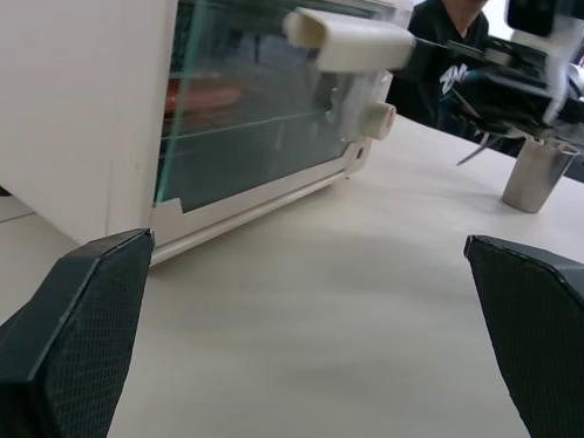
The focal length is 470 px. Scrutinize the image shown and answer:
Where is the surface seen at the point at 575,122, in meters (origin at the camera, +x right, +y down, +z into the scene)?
(0.211, -0.072, 0.346)

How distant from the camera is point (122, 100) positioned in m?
0.213

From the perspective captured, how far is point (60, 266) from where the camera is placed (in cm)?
7.2

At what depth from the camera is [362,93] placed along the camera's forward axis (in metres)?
0.395

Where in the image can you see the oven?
(55, 76)

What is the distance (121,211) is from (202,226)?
0.198ft

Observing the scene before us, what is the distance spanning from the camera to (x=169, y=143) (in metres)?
0.235

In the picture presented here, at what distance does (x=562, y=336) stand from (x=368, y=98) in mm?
367

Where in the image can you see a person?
(466,6)

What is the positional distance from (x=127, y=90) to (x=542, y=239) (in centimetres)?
46.8

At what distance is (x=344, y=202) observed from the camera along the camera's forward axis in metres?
0.474

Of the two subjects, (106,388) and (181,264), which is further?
(181,264)

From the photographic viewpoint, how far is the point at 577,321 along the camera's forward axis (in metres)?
0.068

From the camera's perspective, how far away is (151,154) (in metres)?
0.223

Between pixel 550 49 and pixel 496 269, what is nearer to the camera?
pixel 496 269

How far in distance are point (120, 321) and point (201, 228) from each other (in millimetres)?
210

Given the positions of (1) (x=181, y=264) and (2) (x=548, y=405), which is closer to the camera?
(2) (x=548, y=405)

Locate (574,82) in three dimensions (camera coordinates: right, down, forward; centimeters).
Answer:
(20.2, -9.8, 33.4)

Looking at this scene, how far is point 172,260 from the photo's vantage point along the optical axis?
0.315 m
